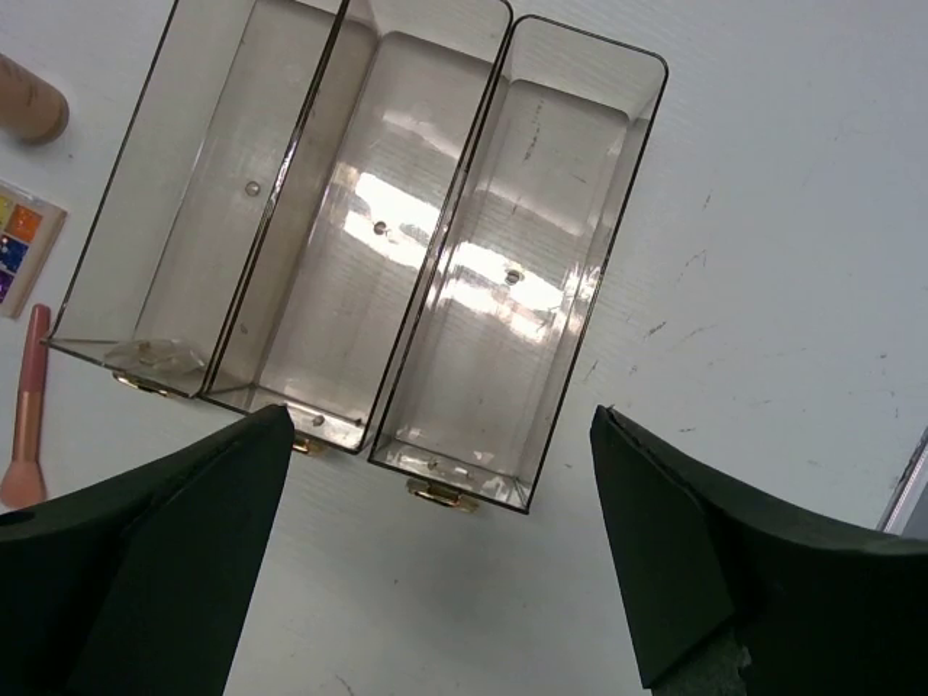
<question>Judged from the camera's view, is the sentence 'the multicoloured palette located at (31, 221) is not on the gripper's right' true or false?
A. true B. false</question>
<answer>A</answer>
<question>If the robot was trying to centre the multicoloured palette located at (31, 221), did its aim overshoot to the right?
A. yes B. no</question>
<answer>A</answer>
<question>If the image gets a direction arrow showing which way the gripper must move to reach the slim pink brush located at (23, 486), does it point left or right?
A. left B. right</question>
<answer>A</answer>
